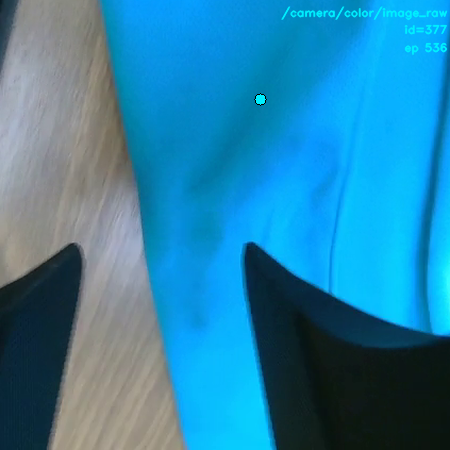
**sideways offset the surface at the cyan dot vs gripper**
It's 3.7 cm to the right.

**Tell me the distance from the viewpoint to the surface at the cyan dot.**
Close to 15.5 cm.

